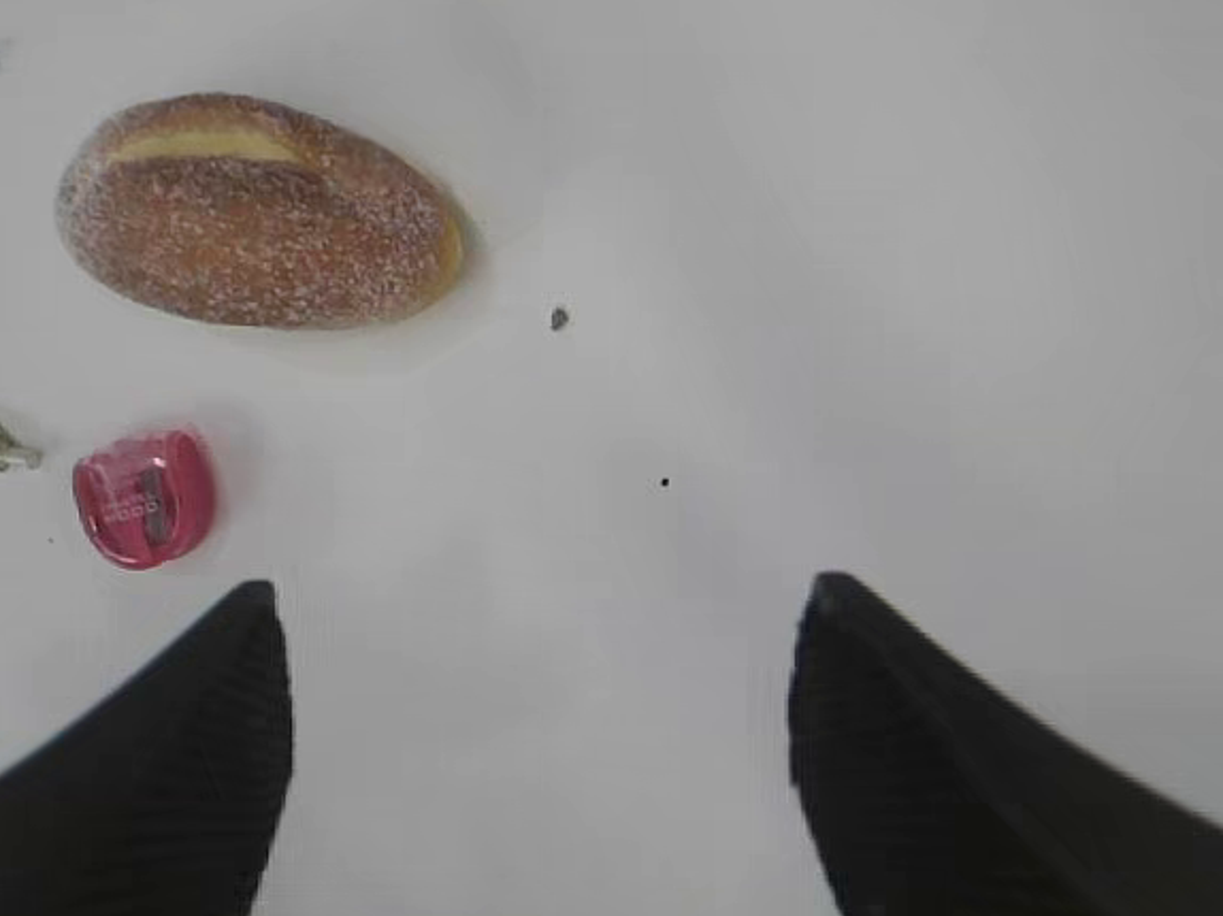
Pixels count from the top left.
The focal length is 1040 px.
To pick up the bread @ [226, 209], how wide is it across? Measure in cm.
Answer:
5.8 cm
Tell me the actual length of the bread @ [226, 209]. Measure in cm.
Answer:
11.1 cm
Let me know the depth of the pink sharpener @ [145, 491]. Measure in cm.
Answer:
31.9 cm
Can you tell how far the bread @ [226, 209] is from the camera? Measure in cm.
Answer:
26.6 cm
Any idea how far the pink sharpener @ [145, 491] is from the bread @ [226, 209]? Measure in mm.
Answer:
102 mm
